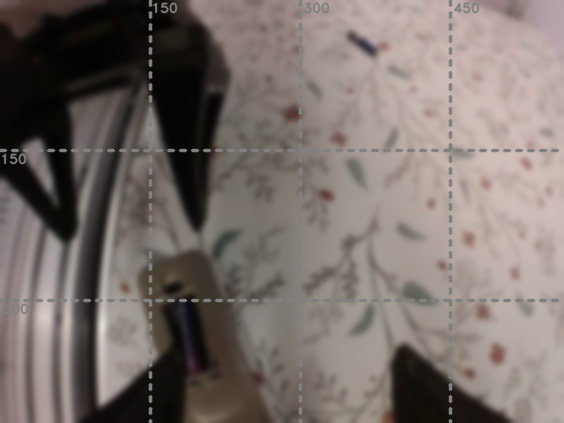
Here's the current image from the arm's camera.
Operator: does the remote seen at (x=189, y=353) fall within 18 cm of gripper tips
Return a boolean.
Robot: True
